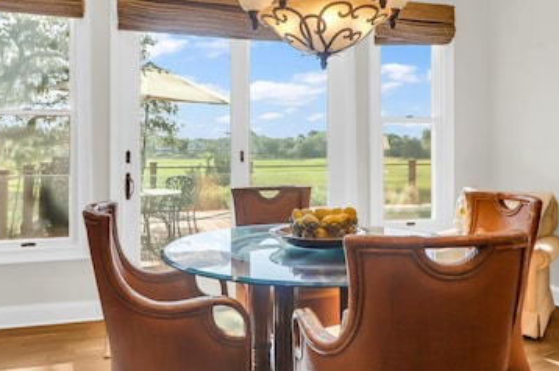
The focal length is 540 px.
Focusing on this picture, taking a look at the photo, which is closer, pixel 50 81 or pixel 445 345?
pixel 445 345

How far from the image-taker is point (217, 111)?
3985 mm

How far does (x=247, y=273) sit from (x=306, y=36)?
111cm

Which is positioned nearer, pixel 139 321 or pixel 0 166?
pixel 139 321

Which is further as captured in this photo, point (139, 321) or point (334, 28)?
point (334, 28)

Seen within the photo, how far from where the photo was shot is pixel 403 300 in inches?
50.0

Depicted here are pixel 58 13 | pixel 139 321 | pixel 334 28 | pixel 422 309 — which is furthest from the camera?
pixel 58 13

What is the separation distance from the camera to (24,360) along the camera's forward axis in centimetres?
305

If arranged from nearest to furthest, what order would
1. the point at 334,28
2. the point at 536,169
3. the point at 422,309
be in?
1. the point at 422,309
2. the point at 334,28
3. the point at 536,169

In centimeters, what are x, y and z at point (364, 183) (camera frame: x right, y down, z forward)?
(68, -2, 431)

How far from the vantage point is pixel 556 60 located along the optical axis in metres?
3.94

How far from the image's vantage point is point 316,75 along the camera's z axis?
420cm

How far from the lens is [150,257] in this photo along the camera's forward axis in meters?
3.92

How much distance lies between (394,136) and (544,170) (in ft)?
3.83

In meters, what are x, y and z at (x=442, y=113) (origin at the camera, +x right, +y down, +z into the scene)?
(1.40, -0.63, 4.58)

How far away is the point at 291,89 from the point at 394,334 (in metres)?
3.06

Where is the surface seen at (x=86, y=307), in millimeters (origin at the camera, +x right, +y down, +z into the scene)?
(-1322, 834, 3734)

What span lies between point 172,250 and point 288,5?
1127 mm

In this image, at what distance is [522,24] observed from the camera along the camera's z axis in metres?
4.25

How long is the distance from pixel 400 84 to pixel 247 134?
4.61ft

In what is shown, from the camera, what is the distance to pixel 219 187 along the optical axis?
404 cm

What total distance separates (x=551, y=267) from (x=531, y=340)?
99cm

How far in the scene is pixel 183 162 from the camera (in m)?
3.93
